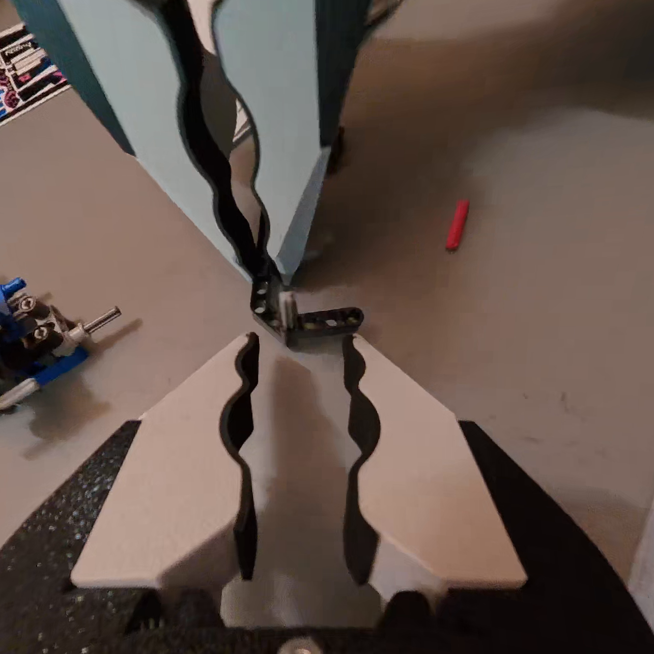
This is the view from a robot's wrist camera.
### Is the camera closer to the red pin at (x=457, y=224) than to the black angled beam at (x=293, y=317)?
No

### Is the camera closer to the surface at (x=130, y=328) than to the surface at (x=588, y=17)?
Yes

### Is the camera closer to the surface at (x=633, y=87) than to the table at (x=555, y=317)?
No

